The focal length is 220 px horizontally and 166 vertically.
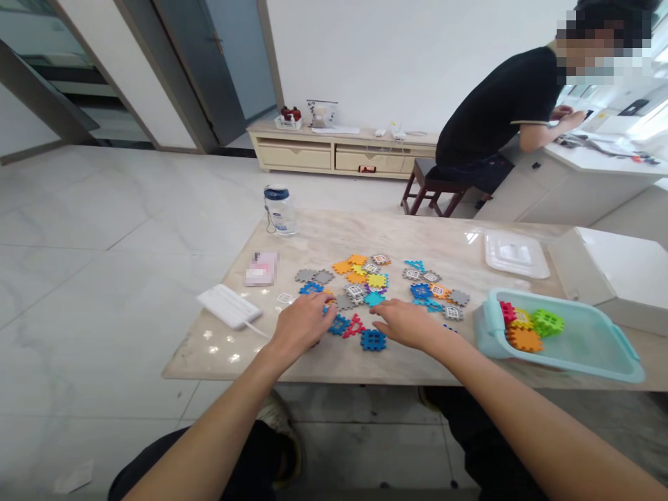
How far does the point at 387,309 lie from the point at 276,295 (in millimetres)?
315

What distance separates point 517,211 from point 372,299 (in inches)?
37.66

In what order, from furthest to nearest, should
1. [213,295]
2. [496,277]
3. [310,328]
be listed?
[496,277]
[213,295]
[310,328]

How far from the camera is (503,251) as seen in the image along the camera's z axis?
698 mm

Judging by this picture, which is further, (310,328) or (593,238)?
(593,238)

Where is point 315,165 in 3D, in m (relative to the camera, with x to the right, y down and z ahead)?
(-0.155, -0.940, 1.853)

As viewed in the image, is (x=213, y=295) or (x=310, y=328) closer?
(x=310, y=328)

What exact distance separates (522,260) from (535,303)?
0.861 ft

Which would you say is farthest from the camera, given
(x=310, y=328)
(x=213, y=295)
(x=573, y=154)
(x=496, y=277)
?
(x=573, y=154)

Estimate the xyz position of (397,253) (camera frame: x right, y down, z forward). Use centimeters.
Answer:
(20.4, 1.3, 69.3)

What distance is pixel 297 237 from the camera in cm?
75.7

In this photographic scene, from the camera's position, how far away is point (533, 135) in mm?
752

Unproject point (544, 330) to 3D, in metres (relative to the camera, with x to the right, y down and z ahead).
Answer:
(0.473, 0.238, 0.450)

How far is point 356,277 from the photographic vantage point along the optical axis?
61.9 cm

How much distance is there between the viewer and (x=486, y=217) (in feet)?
3.837

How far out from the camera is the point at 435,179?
1289 mm

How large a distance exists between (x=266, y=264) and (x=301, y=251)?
11.2 centimetres

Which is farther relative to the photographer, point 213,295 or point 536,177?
point 536,177

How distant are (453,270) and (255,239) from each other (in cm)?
64.7

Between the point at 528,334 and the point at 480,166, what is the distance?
1017 millimetres

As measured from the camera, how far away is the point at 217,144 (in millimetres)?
2278

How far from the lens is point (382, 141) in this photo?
1.577 m

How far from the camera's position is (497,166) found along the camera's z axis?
987 mm
